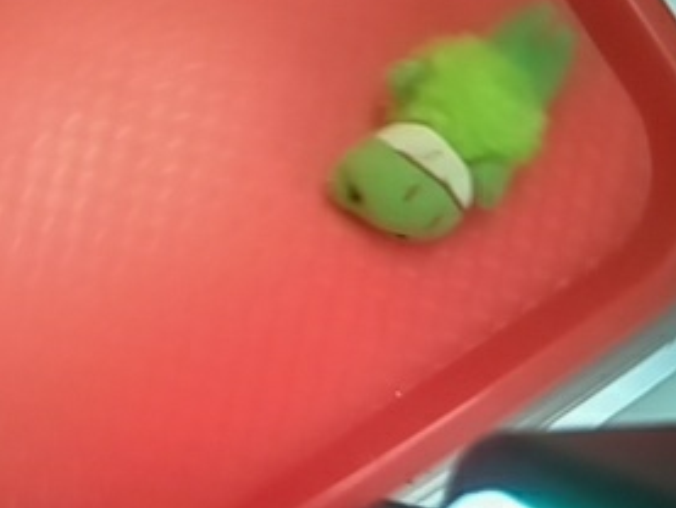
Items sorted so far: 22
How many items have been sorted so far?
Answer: So far, 22 items have been sorted.
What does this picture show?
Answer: A slightly blurry view of a small green stuffed toy animal lying in a red tray, with part of a dark gripper at the bottom right.
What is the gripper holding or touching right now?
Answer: Nothing that can be seen.
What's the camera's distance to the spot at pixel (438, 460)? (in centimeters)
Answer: 24.2 centimetres
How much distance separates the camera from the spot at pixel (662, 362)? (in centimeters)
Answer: 26.2 centimetres
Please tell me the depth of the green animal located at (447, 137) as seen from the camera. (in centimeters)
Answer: 23.1 centimetres
